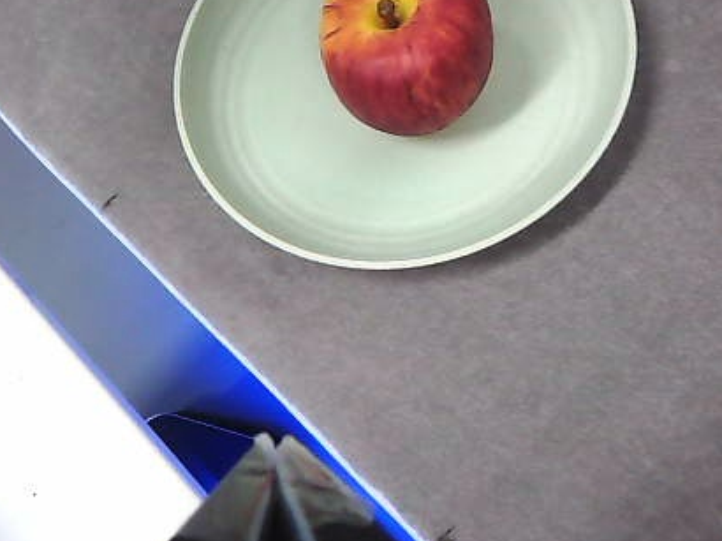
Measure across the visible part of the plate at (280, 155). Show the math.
True size ≈ 20.1 cm
Opposite edges: (173, 80), (633, 80)
Apparent size = 633 − 173 = 460 px
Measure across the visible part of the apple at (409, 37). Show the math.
True size ≈ 6.7 cm
Opposite edges: (321, 37), (492, 37)
Apparent size = 492 − 321 = 171 px
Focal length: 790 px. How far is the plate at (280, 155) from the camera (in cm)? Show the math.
Depth = focal length × true size / apparent size = 790 × 20.1 / 460 = 34.5 cm
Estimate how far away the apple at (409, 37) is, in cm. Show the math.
Depth = focal length × true size / apparent size = 790 × 6.7 / 171 = 31.0 cm
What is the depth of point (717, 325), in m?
0.309
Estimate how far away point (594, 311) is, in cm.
32.2
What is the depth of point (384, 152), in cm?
36.2
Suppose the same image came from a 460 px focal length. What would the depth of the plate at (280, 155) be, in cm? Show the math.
Depth = focal length × true size / apparent size = 460 × 20.1 / 460 = 20.1 cm
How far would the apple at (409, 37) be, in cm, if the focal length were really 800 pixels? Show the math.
Depth = focal length × true size / apparent size = 800 × 6.7 / 171 = 31.3 cm
